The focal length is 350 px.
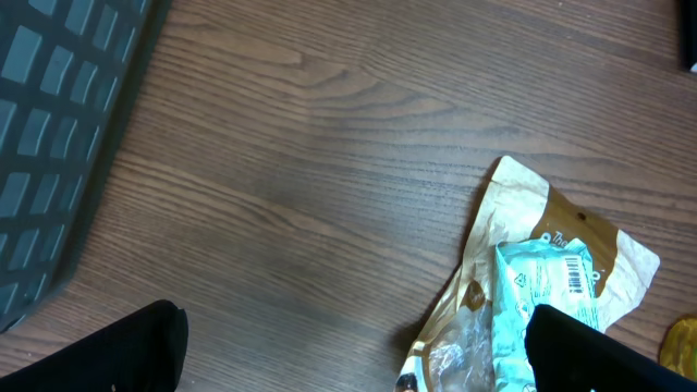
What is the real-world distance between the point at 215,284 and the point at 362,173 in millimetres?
151

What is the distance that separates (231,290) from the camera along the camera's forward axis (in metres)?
0.289

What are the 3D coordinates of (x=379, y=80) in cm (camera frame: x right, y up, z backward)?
(2.4, 9.6, -28.8)

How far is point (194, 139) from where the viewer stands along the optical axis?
0.290 meters

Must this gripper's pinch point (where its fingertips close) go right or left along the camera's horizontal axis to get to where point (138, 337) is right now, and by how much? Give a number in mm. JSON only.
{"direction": "left", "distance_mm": 46}

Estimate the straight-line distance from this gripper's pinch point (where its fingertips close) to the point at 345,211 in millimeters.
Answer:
194

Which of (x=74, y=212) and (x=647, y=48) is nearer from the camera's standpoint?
(x=74, y=212)

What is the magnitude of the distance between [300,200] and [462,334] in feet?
0.520

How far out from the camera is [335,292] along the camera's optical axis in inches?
11.33

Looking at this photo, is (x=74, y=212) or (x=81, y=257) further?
(x=81, y=257)

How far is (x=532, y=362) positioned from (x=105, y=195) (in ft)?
1.059

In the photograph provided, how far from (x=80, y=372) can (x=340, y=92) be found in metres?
0.258

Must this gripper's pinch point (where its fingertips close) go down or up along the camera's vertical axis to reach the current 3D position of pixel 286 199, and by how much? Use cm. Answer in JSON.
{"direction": "up", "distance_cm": 3.2}

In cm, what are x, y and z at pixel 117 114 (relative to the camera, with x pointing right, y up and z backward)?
(-17.5, 6.2, -26.3)

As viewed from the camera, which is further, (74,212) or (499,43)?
(499,43)

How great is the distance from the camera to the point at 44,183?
211 millimetres

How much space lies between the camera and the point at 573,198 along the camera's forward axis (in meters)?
0.285

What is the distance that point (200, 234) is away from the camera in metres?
0.290

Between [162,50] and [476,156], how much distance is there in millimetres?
272

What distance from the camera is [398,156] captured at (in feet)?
0.944

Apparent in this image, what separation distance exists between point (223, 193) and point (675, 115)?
373mm

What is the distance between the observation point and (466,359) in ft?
0.813

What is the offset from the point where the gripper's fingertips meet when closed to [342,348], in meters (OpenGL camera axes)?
(-0.005, -0.090, -0.192)

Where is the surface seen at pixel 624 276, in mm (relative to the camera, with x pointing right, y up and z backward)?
(212, -61, -270)

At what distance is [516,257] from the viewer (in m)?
0.239
